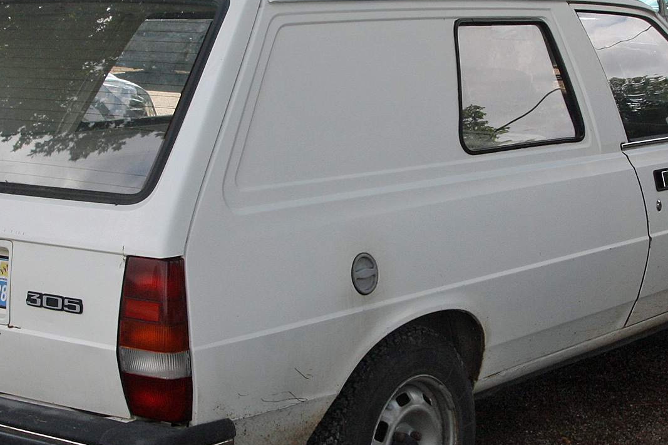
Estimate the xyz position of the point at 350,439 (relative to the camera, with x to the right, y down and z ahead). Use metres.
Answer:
(0.04, 0.57, 2.91)

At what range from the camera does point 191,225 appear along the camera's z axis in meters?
2.55

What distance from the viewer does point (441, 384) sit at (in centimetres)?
319

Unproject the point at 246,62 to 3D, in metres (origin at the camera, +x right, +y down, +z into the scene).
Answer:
(-0.22, -0.40, 2.77)

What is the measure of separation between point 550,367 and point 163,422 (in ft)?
5.45

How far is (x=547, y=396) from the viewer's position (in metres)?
4.64

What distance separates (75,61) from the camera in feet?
9.93

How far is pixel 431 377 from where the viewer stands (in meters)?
3.15

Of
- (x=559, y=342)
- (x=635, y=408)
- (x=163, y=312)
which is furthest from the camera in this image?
(x=635, y=408)

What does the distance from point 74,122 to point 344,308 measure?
0.87m

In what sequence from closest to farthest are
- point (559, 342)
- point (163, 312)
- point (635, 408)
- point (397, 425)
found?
point (163, 312), point (397, 425), point (559, 342), point (635, 408)

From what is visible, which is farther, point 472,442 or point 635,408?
point 635,408

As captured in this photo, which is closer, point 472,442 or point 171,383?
point 171,383

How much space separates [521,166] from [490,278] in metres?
0.42

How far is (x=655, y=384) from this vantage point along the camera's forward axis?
15.8 feet

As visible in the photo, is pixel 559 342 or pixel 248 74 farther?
pixel 559 342

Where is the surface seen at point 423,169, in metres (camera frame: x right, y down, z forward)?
(0.26, -0.15, 3.17)

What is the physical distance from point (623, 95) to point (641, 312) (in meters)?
0.81

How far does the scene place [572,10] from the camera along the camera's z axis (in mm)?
3927

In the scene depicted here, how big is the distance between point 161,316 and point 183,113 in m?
0.51

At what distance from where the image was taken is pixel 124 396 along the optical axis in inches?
102

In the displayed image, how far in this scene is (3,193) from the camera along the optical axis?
9.20 feet

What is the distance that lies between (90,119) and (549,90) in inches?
64.7
